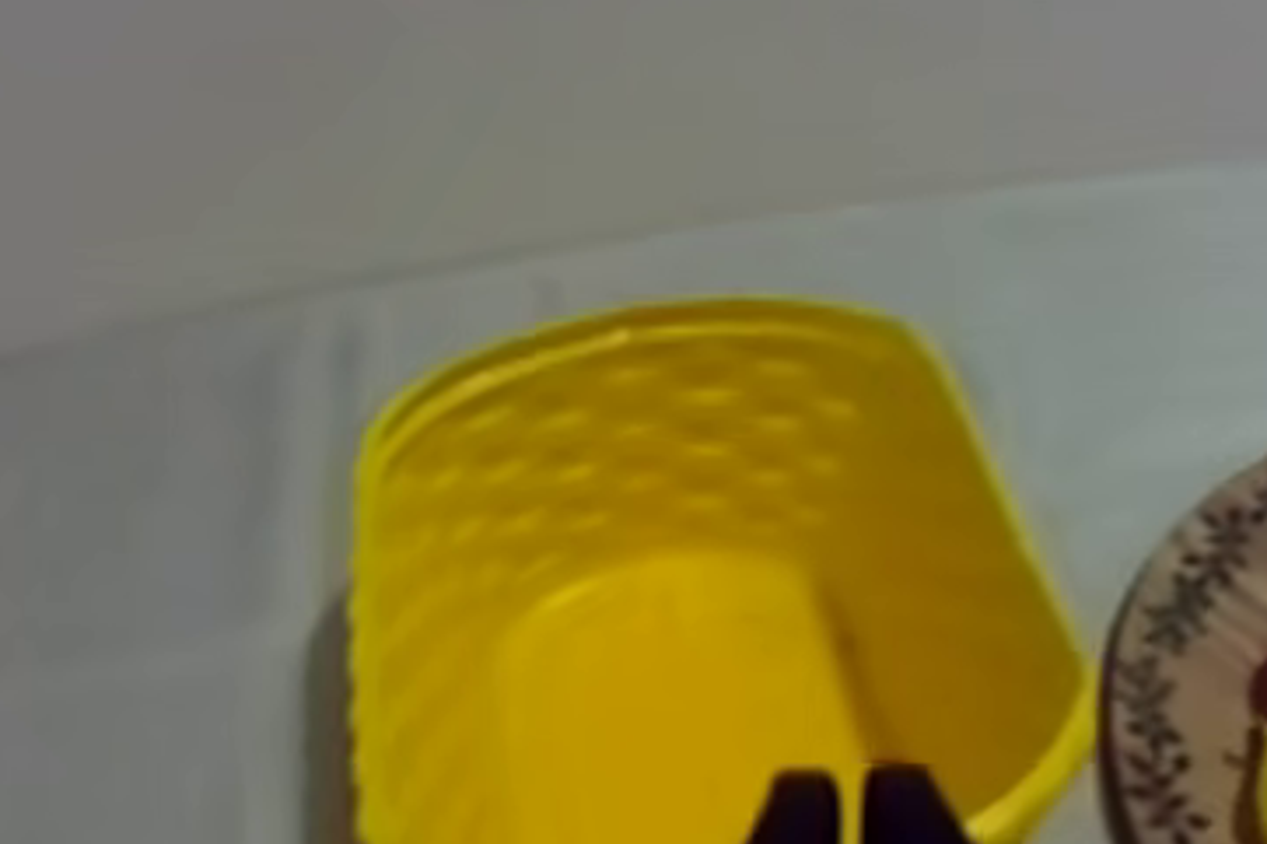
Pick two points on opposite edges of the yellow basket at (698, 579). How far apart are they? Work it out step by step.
Actual size ≈ 19.8 cm
Opposite edges: (354, 759), (1005, 502)
Size in pixels = √((1005 - 354)² + (759 - 502)²) = 700 px
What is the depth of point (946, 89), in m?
0.667
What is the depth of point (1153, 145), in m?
0.712
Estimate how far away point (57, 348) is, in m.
0.631
